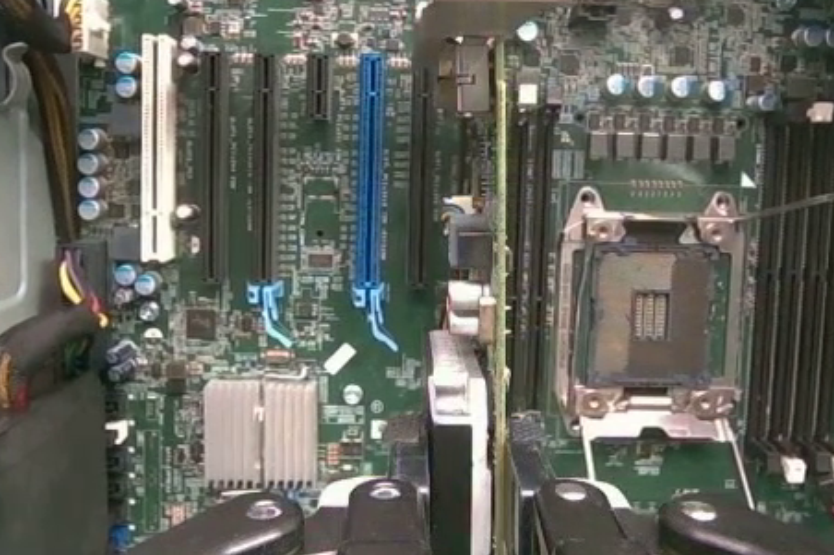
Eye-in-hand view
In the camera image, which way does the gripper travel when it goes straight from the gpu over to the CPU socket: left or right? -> right
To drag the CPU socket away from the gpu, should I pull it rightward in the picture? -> yes
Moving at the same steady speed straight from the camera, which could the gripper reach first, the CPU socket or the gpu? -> the gpu
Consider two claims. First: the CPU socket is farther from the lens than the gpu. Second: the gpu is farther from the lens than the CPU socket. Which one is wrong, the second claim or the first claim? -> the second claim
